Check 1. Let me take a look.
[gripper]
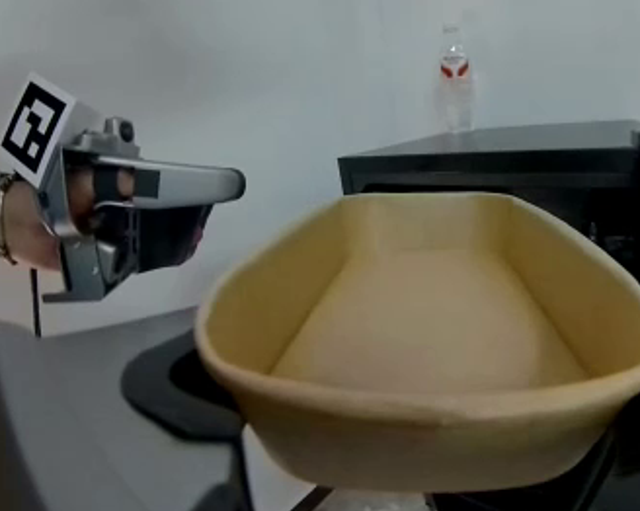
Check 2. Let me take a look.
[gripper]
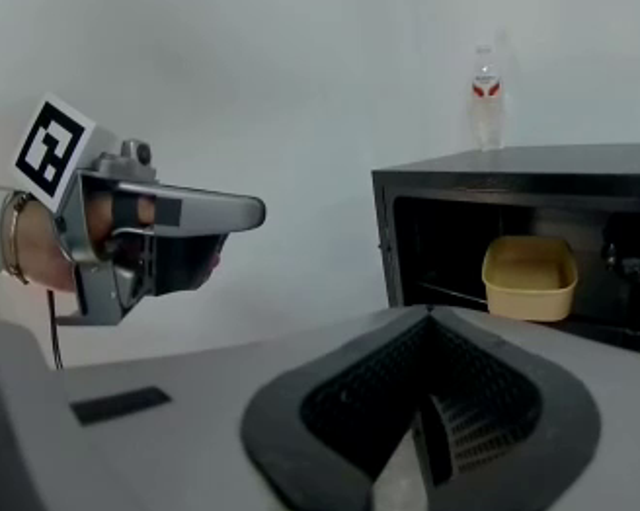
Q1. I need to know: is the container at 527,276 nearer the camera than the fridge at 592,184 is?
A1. No

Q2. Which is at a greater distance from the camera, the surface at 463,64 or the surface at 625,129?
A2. The surface at 463,64

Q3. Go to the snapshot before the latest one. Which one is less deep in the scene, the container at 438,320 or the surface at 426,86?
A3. The container at 438,320

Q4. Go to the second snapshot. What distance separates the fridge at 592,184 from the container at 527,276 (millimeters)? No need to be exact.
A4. About 211 millimeters

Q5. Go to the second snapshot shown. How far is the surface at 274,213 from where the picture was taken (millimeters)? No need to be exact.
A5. About 701 millimeters

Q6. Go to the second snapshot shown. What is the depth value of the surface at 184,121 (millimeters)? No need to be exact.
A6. About 557 millimeters

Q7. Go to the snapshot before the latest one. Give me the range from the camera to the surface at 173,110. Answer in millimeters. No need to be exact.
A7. About 536 millimeters

